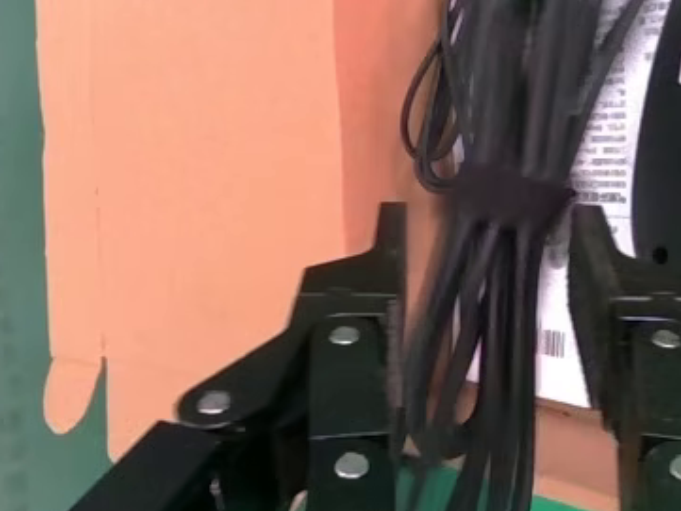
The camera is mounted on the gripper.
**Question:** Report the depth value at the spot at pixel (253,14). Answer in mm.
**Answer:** 320mm.

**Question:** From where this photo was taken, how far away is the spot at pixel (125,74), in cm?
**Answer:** Its depth is about 41.1cm.

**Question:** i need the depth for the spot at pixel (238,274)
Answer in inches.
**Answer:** It's roughly 13.8in from the lens.

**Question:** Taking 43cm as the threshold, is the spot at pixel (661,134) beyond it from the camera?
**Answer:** No

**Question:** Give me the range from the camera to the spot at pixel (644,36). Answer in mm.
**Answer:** 229mm.

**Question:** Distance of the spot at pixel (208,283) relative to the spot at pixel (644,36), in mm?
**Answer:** Best guess: 215mm.

